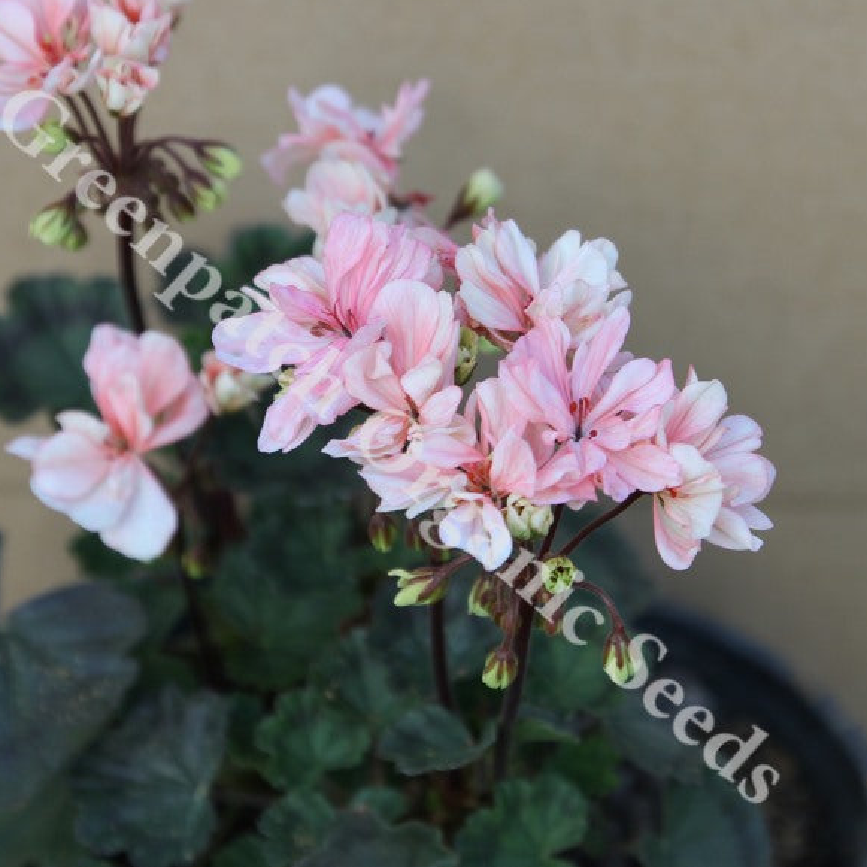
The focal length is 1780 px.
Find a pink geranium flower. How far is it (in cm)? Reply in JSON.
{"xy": [320, 321], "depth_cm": 32.0}
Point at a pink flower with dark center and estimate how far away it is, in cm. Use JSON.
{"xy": [118, 440], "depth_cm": 35.9}
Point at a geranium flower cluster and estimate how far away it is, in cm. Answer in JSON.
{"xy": [429, 339], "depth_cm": 30.9}
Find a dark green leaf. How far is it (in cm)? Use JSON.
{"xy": [35, 345], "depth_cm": 47.8}
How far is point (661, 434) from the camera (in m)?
0.303
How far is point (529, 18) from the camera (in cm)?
46.7
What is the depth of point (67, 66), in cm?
35.2
